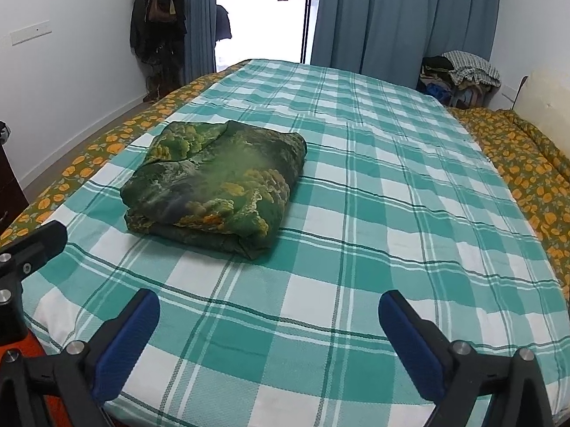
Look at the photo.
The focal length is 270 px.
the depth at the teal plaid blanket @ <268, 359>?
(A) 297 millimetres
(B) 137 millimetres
(A)
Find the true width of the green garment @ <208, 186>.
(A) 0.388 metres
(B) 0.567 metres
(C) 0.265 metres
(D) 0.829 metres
(C)
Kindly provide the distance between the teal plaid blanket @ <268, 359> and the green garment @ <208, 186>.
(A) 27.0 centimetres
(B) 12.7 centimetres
(A)
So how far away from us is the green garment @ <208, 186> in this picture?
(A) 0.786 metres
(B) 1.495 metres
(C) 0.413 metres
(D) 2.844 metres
(C)
